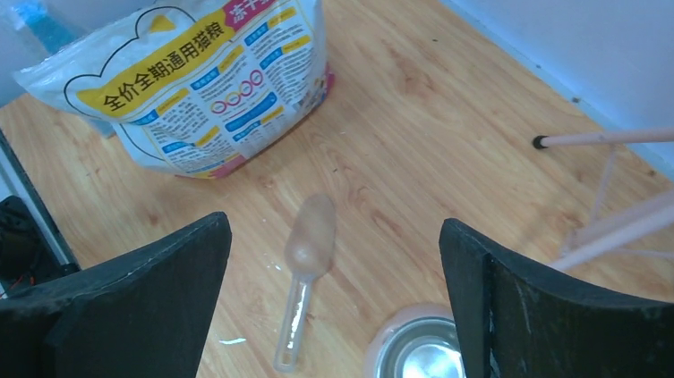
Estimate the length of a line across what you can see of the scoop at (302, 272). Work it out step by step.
Real size ≈ 21.9 cm
Opposite edges: (274, 355), (328, 196)
Size in pixels = √((328 − 274)² + (355 − 196)²) = 168 px
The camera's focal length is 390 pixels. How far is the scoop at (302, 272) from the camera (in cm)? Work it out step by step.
Distance = focal length × real size ÷ size in pixels = 390 × 21.9 ÷ 168 = 50.8 cm
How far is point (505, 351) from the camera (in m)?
0.086
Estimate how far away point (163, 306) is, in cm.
9.6
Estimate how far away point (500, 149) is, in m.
0.563
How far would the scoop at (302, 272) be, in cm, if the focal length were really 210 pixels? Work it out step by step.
Distance = focal length × real size ÷ size in pixels = 210 × 21.9 ÷ 168 = 27.4 cm
